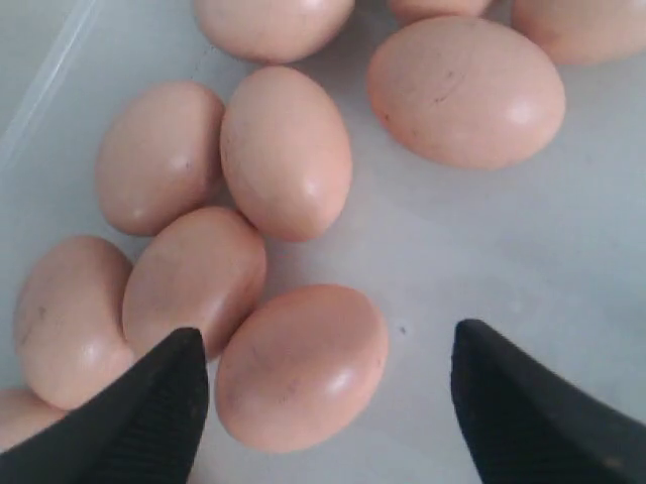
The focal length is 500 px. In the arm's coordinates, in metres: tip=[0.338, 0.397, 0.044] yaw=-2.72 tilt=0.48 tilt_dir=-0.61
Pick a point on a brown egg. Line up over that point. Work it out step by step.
Brown egg: at (301, 368)
Where the gripper would land: (341, 349)
Gap right in the picture ≈ -0.010 m
Gap up in the picture ≈ -0.005 m
Picture right, in the arm's axes = (cos(yaw), sin(yaw)) = (cos(-2.72), sin(-2.72)) = (-0.912, -0.409)
Picture up, in the arm's axes = (-sin(yaw), cos(yaw)) = (0.409, -0.912)
Move = gap right · picture right + gap up · picture up = -0.010 · (-0.912, -0.409) + (-0.005) · (0.409, -0.912) = (0.007, 0.009) m
Target = tip + move = (0.338, 0.397) + (0.007, 0.009) = (0.345, 0.406) m
Length of the move = √(0.007² + 0.009²) = 0.011 m
Lined up before moving (within 0.02 m)? 0.011 < 0.02, so yes
